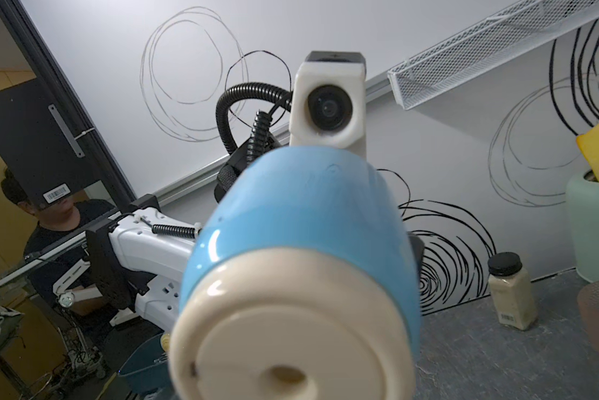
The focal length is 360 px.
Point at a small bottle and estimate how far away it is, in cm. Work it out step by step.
Pixel: (509, 278)
Endpoints: (500, 252), (523, 329)
Size in pixels = √((523 − 500)² + (329 − 252)²) = 80 px
Actual size ≈ 11.4 cm
Depth = focal length × actual size ÷ size in pixels = 360 × 11.4 ÷ 80 = 51.3 cm
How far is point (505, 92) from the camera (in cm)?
58.2
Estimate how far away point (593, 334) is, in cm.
44.3
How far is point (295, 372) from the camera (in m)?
0.074
